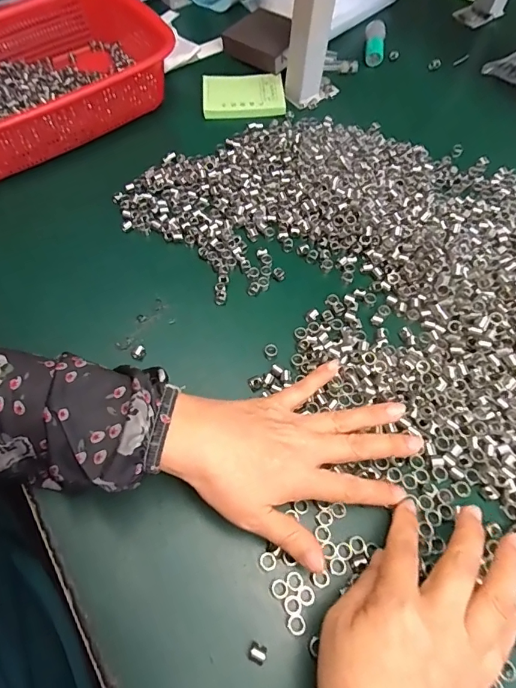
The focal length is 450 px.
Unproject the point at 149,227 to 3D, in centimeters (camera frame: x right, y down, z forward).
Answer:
(-11.0, -11.6, 42.9)

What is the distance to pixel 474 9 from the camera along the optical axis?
64.3cm

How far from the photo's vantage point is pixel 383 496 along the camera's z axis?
31.2 cm

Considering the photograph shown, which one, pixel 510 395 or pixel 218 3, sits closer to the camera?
pixel 510 395

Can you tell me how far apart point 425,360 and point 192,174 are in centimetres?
28.7

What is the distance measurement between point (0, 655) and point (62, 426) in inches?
5.31

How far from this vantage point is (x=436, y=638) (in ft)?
0.80

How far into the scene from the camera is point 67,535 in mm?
297

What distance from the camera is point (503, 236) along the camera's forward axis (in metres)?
0.45

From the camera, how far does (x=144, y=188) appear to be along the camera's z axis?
447 mm

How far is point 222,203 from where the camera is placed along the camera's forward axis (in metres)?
0.44

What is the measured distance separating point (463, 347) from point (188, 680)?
11.91 inches

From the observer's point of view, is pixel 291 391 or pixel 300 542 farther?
pixel 291 391

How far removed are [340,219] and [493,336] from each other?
0.534 ft

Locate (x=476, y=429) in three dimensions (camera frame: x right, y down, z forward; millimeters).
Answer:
(155, 61, 349)

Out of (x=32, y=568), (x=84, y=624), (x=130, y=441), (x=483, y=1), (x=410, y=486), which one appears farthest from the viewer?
(x=483, y=1)

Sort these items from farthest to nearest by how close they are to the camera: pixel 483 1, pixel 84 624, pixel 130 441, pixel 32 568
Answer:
pixel 483 1 → pixel 32 568 → pixel 84 624 → pixel 130 441

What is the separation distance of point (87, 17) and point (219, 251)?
0.40 m

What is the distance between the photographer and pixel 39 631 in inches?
13.02

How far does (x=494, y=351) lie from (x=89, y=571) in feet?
1.09

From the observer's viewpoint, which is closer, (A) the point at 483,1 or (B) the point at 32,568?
(B) the point at 32,568

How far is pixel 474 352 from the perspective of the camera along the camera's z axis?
1.221 ft

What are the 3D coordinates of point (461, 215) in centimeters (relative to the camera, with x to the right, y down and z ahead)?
(19.3, -12.6, 45.4)
